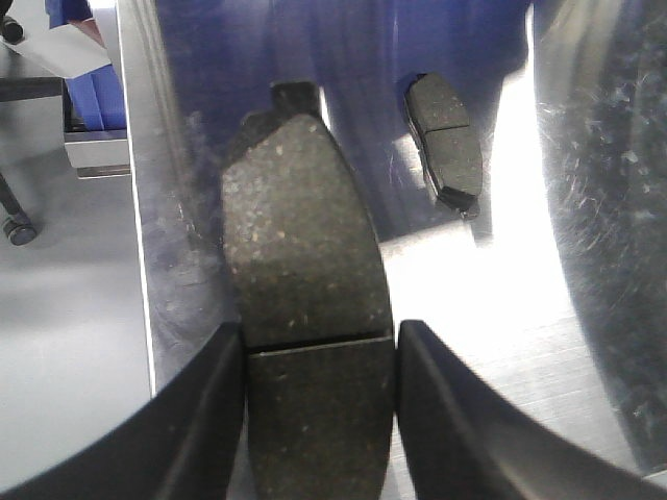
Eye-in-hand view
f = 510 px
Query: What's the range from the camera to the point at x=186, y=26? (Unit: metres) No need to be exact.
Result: about 0.39 metres
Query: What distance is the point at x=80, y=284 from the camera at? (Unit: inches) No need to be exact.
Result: about 46 inches
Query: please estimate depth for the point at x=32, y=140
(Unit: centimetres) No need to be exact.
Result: about 130 centimetres
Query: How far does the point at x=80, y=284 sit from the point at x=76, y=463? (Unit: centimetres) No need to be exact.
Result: about 121 centimetres
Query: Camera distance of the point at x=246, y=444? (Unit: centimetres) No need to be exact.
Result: about 12 centimetres
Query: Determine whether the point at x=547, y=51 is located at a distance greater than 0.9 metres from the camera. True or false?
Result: false
